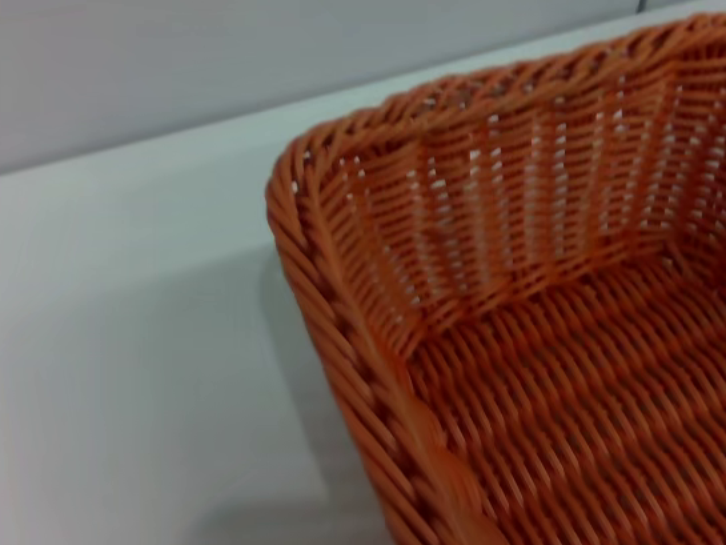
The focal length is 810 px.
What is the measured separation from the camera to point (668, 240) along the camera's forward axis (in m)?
0.38

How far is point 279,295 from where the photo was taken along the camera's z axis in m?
0.37

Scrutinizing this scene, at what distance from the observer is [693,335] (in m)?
0.36

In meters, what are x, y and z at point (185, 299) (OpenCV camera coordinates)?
(-0.082, 0.012, 0.371)

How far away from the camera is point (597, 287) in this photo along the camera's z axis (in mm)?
373

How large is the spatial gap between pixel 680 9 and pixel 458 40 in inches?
5.45

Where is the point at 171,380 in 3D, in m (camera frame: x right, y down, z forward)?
(-0.082, 0.046, 0.345)

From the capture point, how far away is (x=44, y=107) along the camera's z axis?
15.36 inches

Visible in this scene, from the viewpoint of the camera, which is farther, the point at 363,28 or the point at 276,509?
the point at 363,28

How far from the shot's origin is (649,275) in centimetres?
37.7

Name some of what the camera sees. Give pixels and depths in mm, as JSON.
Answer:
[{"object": "orange basket", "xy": [542, 303], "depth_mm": 369}]

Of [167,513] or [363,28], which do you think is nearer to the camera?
[167,513]

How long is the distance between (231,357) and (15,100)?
162 mm

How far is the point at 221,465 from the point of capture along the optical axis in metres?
0.32

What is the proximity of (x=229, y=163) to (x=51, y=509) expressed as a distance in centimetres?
19.4

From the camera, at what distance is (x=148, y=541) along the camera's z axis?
0.30 metres

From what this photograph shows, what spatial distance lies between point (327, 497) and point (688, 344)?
0.546 feet
